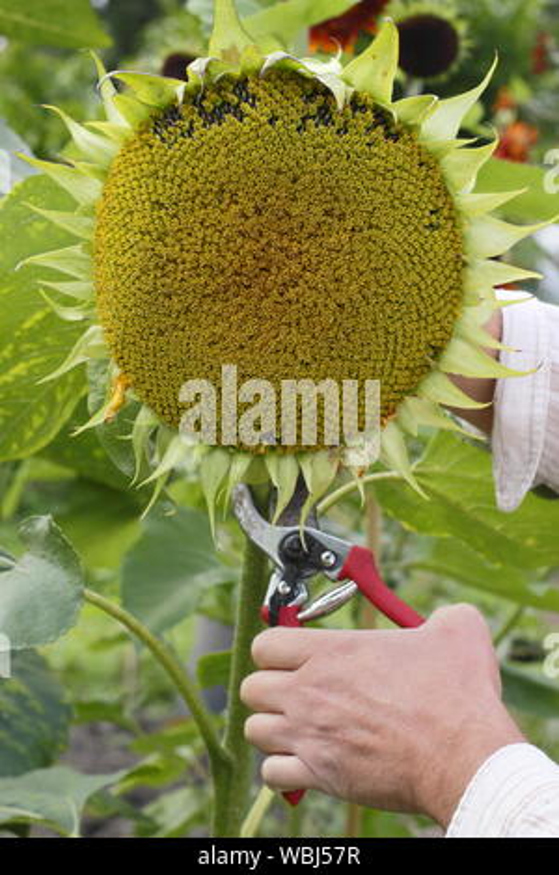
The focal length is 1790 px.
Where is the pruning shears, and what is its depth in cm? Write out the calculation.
Pixel: (308, 563)
Edge pixels: (241, 484), (401, 626)
Apparent size = sqrt((401 - 241)^2 + (626 - 484)^2) = 214 px
Real size ≈ 9.6 cm
Distance = focal length * real size / apparent size = 1790 * 9.6 / 214 = 80.3 cm
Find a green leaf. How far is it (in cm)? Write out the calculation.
Pixel: (170, 568)
Edge pixels: (146, 622), (196, 511)
Apparent size = sqrt((196 - 146)^2 + (622 - 511)^2) = 122 px
Real size ≈ 7.6 cm
Distance = focal length * real size / apparent size = 1790 * 7.6 / 122 = 111.5 cm
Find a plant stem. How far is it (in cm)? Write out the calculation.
Pixel: (239, 671)
Edge pixels: (228, 834), (265, 488)
Apparent size = sqrt((265 - 228)^2 + (834 - 488)^2) = 348 px
Real size ≈ 17.1 cm
Distance = focal length * real size / apparent size = 1790 * 17.1 / 348 = 88.0 cm
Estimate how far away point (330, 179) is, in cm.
70.0
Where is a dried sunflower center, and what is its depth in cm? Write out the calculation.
Pixel: (274, 246)
Edge pixels: (95, 242), (461, 246)
Apparent size = sqrt((461 - 95)^2 + (246 - 242)^2) = 366 px
Real size ≈ 14.5 cm
Distance = focal length * real size / apparent size = 1790 * 14.5 / 366 = 70.9 cm
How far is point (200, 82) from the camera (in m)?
0.696
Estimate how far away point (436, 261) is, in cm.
71.3
